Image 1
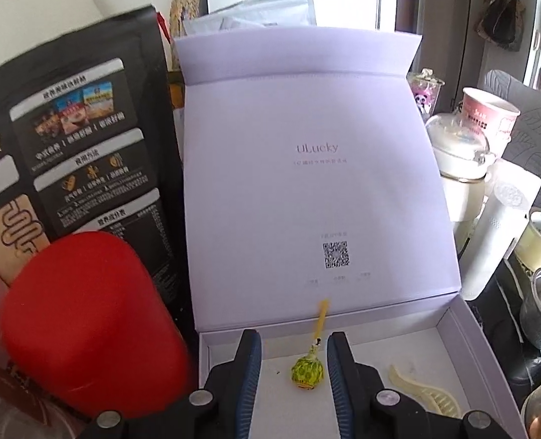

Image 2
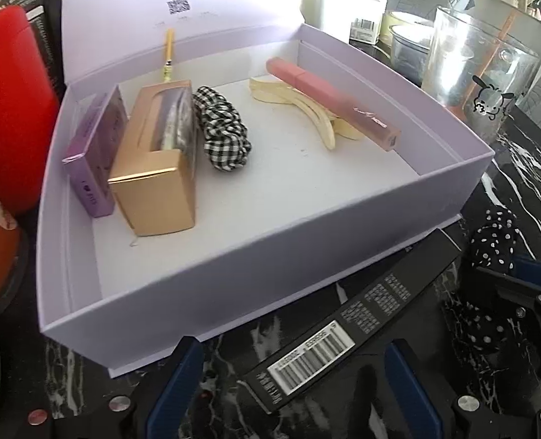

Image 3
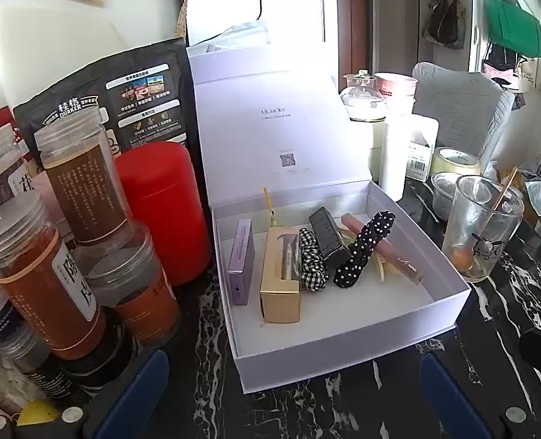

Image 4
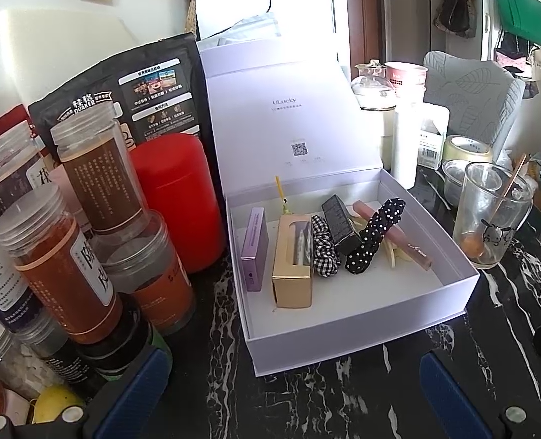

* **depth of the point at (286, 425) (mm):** 207
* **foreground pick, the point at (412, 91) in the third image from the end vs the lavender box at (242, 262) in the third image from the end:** lavender box at (242, 262) in the third image from the end
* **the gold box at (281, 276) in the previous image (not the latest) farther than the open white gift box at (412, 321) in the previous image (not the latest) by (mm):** 55
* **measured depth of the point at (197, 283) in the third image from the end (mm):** 98
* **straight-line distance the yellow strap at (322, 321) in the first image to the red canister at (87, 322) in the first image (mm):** 157
